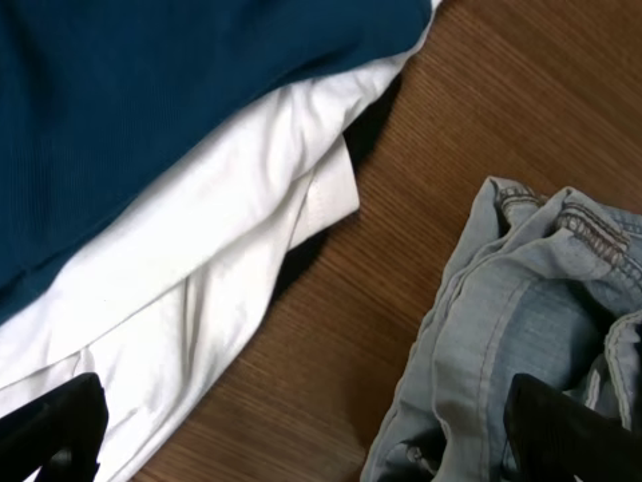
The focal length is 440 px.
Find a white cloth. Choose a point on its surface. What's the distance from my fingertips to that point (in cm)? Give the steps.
Where the fingertips would meet: pixel (305, 396), depth ≈ 9.5 cm
White cloth: pixel (146, 313), depth ≈ 16.5 cm
Forward = object depth − fingertip depth = 16.5 − 9.5 = 7.0 cm
Right of the fingertips ≈ -6.1 cm
Down from the fingertips ≈ -0.7 cm
Straight-line distance = √(forward² + right² + down²) = √(7.0² + (-6.1)² + (-0.7)²) = 9.3 cm
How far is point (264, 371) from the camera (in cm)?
19.9
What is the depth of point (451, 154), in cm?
20.6
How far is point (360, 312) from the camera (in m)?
0.205
